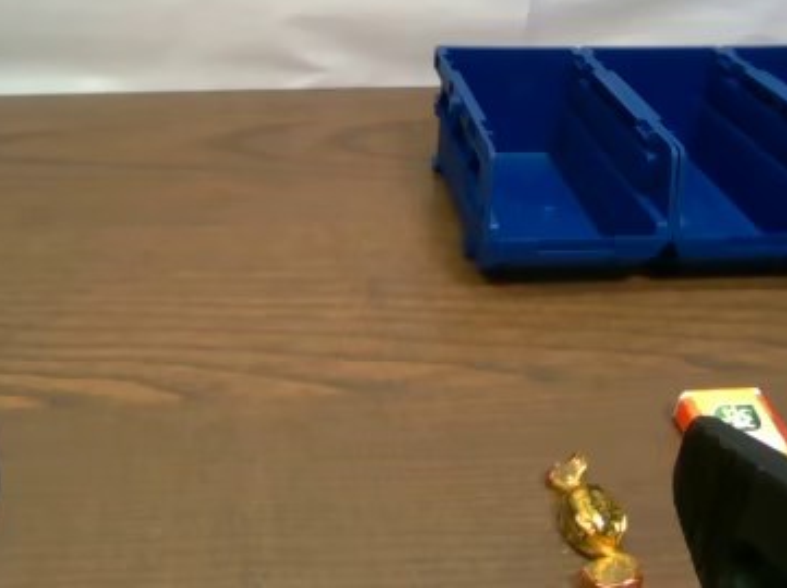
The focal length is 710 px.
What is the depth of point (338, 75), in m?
0.600
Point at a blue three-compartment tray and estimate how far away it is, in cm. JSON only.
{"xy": [744, 153], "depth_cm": 44.4}
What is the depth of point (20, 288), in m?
0.385
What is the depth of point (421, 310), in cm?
37.2
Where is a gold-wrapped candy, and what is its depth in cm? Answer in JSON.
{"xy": [589, 510], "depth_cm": 26.0}
